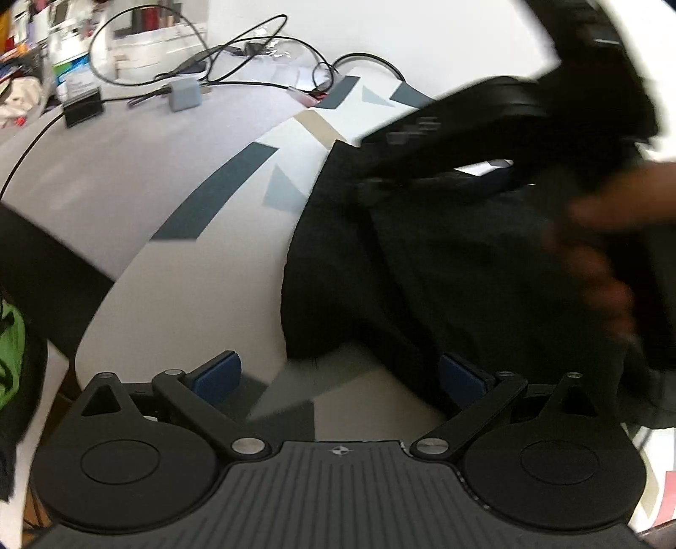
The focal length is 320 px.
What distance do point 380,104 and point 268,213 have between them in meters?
0.315

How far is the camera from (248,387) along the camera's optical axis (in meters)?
0.159

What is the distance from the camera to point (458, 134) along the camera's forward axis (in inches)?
4.70

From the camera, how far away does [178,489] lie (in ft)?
0.142

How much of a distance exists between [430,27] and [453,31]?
4.2cm

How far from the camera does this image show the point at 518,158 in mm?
126

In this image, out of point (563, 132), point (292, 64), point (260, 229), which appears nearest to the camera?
point (563, 132)

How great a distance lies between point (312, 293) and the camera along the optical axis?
183mm

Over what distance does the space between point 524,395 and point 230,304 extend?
0.534ft

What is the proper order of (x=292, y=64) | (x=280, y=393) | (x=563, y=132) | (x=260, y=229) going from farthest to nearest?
(x=292, y=64) > (x=260, y=229) > (x=280, y=393) > (x=563, y=132)

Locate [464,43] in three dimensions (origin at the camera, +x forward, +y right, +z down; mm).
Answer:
(401, 215, -414)

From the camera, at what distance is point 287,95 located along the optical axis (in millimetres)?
367

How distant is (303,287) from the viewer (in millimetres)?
185

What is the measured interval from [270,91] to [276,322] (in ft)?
1.087

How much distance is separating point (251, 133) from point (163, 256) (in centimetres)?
16.9

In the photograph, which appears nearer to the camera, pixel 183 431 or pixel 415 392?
pixel 183 431

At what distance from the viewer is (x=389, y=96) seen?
452 millimetres

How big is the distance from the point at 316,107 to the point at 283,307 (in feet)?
1.046

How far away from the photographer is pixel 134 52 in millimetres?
348

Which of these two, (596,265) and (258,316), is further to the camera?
(258,316)

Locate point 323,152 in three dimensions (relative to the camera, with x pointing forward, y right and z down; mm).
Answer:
(311, -17, -134)

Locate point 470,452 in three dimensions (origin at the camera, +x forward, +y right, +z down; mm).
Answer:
(55, 27, 36)

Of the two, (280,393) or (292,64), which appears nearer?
(280,393)
